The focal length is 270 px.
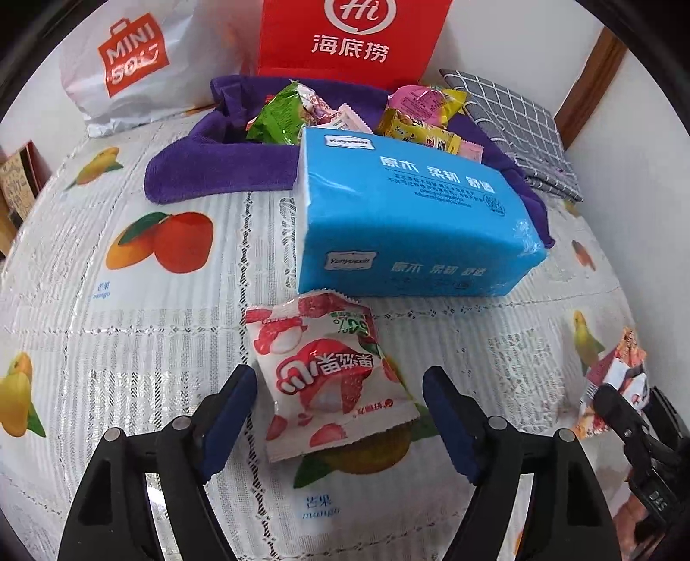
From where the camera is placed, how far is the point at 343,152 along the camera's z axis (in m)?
0.121

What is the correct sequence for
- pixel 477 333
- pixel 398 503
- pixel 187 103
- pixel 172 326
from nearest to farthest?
pixel 398 503 < pixel 172 326 < pixel 477 333 < pixel 187 103

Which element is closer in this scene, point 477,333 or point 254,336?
point 254,336

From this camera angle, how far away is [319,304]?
130mm

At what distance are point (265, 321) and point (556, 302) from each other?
0.256m

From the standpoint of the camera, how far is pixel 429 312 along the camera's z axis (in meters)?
0.157

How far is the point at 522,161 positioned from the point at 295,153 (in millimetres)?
341

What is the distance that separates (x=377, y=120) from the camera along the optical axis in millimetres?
271

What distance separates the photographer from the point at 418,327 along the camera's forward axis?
5.93 inches

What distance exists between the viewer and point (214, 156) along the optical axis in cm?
14.5

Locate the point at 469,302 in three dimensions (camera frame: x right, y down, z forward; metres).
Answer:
(0.089, 0.002, 0.167)

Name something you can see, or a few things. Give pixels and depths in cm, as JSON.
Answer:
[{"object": "lychee packet", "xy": [328, 380], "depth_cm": 10.6}, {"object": "blue tissue pack", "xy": [410, 225], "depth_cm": 10.9}]

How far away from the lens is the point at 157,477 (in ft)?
0.265

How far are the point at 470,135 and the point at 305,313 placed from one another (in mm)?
347

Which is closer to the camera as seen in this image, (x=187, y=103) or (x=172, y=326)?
(x=172, y=326)

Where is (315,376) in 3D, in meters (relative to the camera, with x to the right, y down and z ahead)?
(-0.010, 0.031, 0.105)

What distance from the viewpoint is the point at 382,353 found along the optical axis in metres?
0.125

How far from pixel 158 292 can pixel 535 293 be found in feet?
0.946
